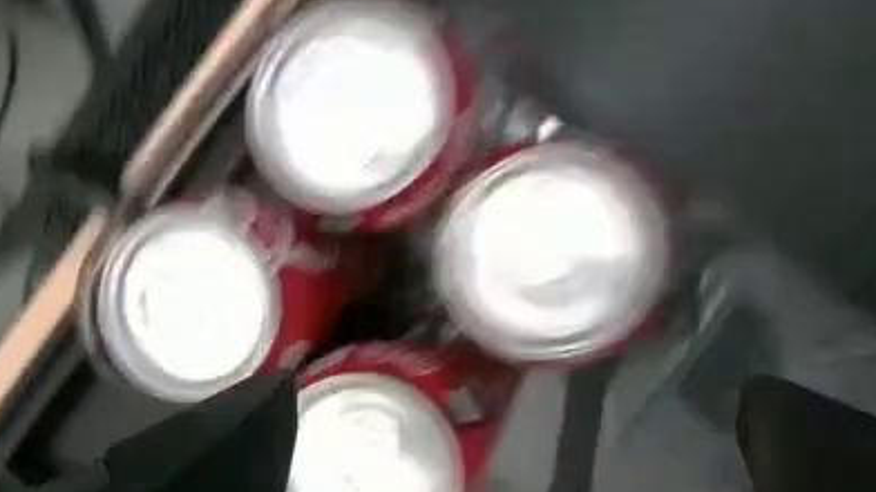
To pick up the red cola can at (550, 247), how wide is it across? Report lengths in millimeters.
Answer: 58 millimeters
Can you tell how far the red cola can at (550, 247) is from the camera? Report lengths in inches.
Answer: 6.9 inches
